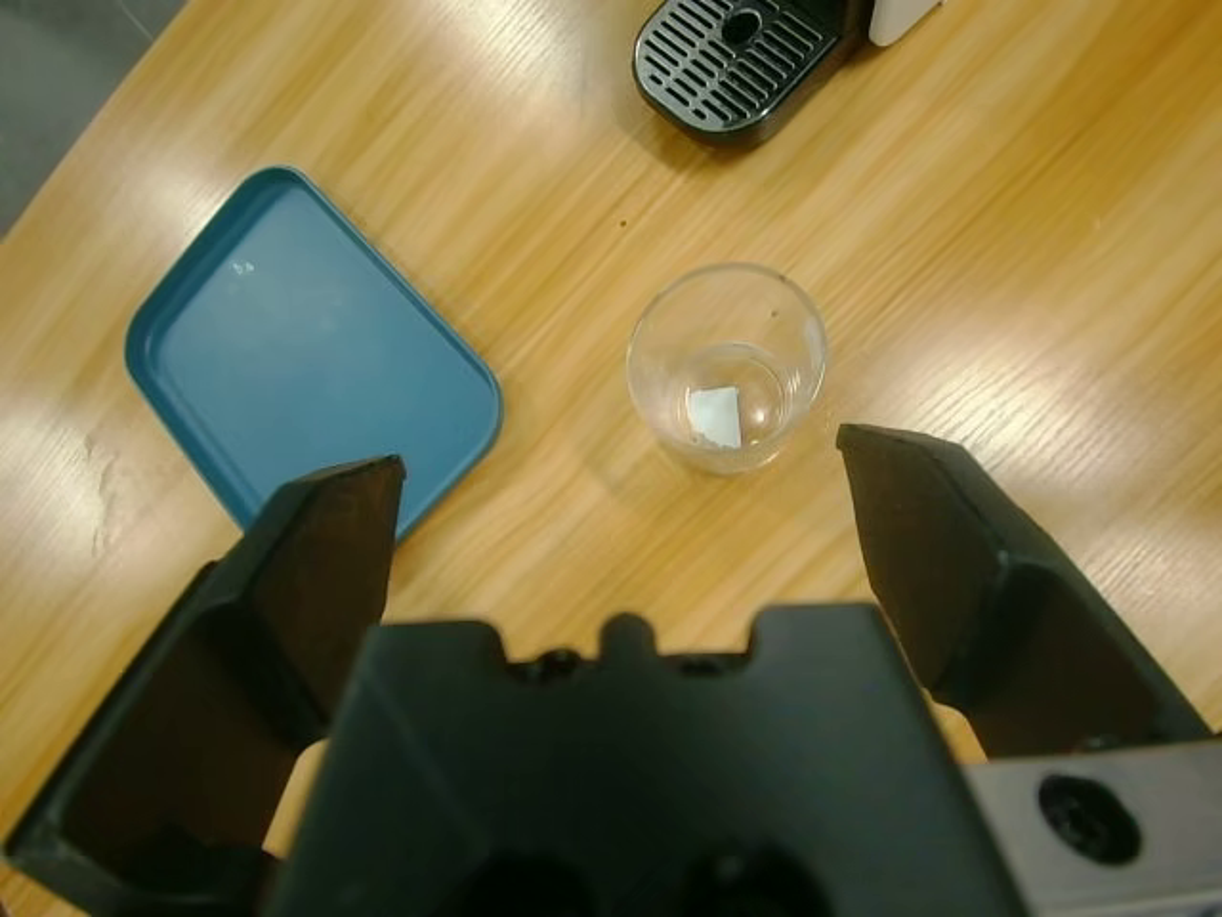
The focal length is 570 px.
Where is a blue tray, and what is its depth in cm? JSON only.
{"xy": [308, 365], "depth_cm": 34.2}
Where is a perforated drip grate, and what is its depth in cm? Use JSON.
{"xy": [736, 58], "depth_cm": 27.3}
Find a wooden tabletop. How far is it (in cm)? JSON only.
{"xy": [1032, 251], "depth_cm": 26.2}
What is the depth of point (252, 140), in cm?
36.3
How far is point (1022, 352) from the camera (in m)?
0.260
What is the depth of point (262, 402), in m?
0.348
